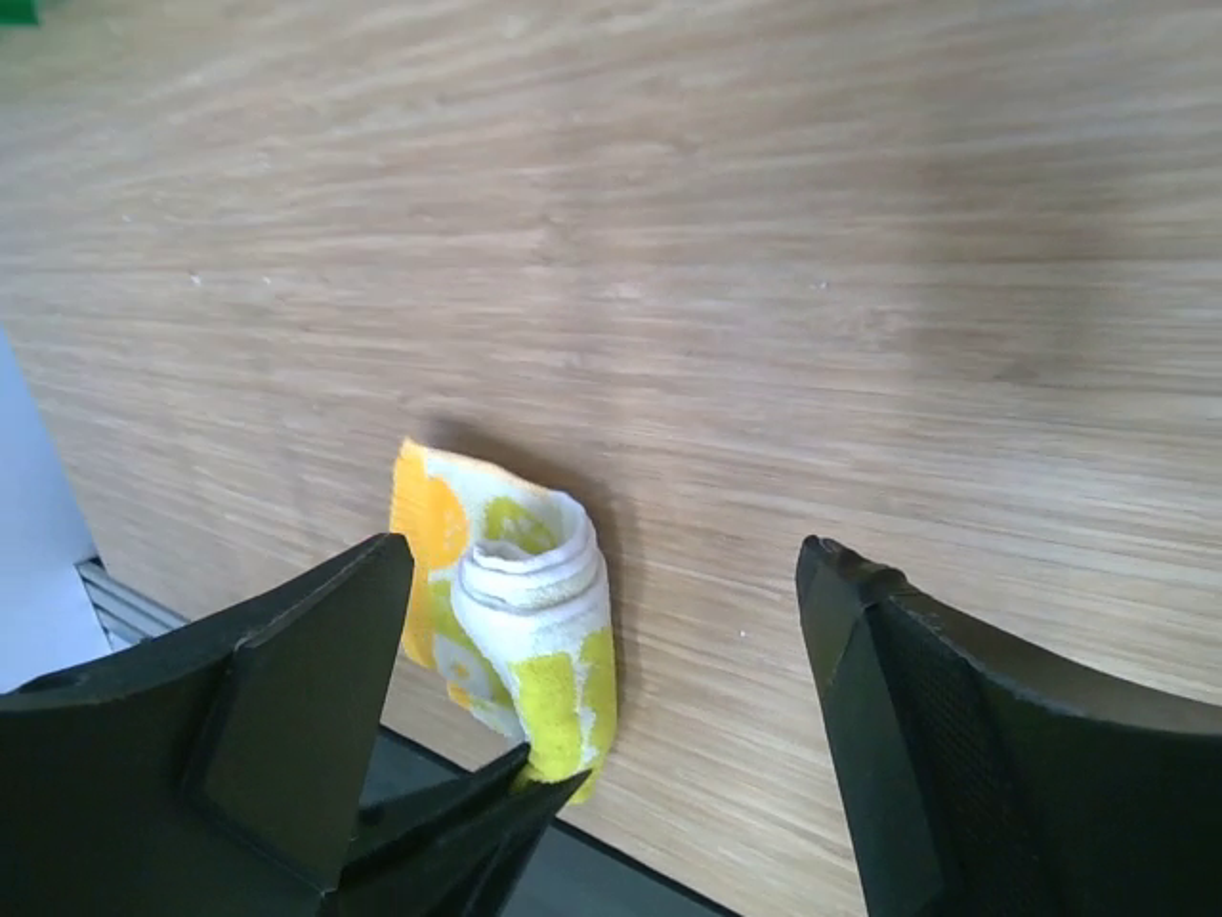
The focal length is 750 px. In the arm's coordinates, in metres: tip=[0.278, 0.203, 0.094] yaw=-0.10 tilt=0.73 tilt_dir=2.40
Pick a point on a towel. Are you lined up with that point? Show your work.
Towel: pixel (510, 597)
Where the gripper would land, going straight down: (783, 412)
Gap right in the image: about -0.069 m
Gap up in the image: about -0.069 m
Image right, in the arm's axes = (cos(yaw), sin(yaw)) = (cos(-0.10), sin(-0.10)) = (0.995, -0.100)
Image up, in the arm's axes = (-sin(yaw), cos(yaw)) = (0.100, 0.995)
Move = gap right * image right + gap up * image up = -0.069 * (0.995, -0.100) + (-0.069) * (0.100, 0.995) = (-0.076, -0.062) m
Goal = tip + move = (0.278, 0.203) + (-0.076, -0.062) = (0.202, 0.141) m
Distance to move = sqrt((-0.076)^2 + (-0.062)^2) = 0.098 m
Lined up (within 0.02 m)? 0.098 >= 0.02, so no
